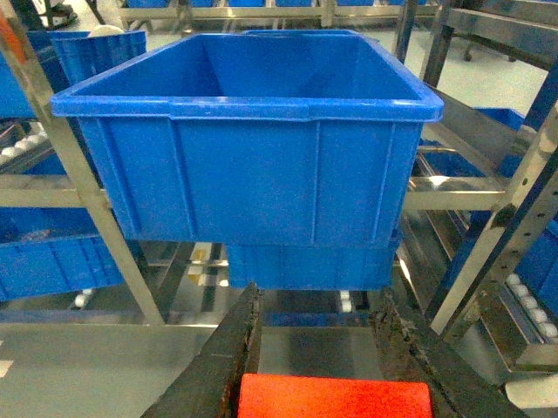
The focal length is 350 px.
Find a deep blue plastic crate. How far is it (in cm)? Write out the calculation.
Position in the image: (274, 266)
Edge pixels: (230, 272), (392, 262)
Size in pixels = sqrt((392 - 230)**2 + (272 - 262)**2) = 162 px
Actual size ~ 40.2 cm
Depth = focal length * actual size / size in pixels = 350 * 40.2 / 162 = 86.9 cm
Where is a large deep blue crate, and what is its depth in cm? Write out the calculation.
Position in the image: (262, 138)
Edge pixels: (86, 138), (418, 138)
Size in pixels = 418 - 86 = 332 px
Actual size ~ 31.9 cm
Depth = focal length * actual size / size in pixels = 350 * 31.9 / 332 = 33.6 cm
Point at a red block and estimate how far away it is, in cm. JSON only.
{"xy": [268, 395], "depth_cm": 6.6}
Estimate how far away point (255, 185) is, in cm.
35.8
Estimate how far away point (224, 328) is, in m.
0.079
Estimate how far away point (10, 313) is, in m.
0.847
